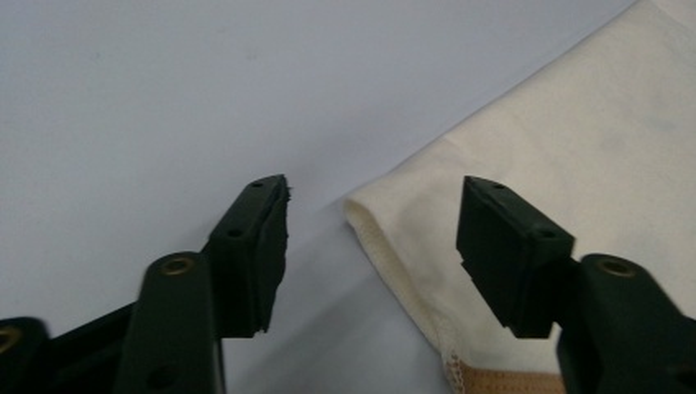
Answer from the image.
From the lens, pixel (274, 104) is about 14.8 cm away.
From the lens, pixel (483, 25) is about 18.7 cm away.
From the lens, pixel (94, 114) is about 13.6 cm away.
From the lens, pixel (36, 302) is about 10.5 cm away.
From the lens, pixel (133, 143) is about 13.3 cm away.
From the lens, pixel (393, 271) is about 12.1 cm away.
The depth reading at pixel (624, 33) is 20.0 cm.
